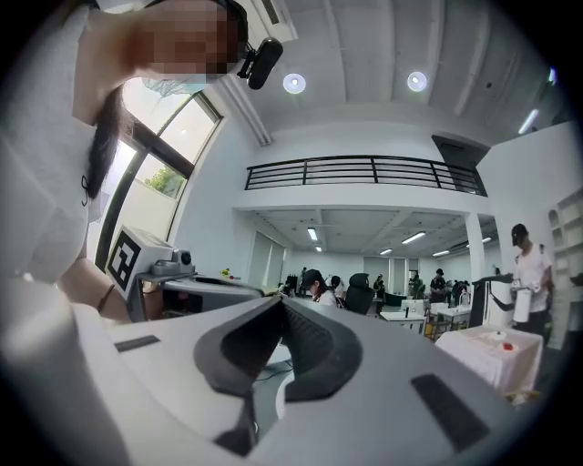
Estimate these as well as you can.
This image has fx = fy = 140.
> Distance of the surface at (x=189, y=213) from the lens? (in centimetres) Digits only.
208.2
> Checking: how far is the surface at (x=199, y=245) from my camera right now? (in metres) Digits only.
2.288
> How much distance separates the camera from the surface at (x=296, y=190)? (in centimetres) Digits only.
271.2
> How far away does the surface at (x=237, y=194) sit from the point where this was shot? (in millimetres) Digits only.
3211
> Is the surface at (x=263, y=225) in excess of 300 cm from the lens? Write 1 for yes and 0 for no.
1
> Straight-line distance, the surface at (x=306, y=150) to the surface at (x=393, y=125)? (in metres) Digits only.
2.586
